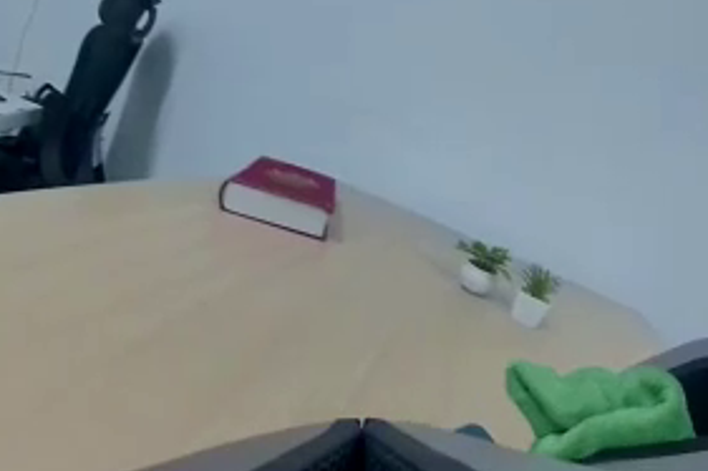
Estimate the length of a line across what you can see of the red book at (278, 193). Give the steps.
True size ≈ 17.3 cm
Endpoints: (228, 178), (334, 211)
Size in the image = sqrt((334 - 228)^2 + (211 - 178)^2) = 111 px
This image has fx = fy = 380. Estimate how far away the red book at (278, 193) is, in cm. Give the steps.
Distance = focal length * true size / size in the image = 380 * 17.3 / 111 = 59.2 cm
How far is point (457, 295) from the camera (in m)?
0.573
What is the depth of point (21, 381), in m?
0.183
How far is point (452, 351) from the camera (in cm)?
41.3
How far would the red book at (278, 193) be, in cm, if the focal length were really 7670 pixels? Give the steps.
Distance = focal length * true size / size in the image = 7670 * 17.3 / 111 = 1195.4 cm
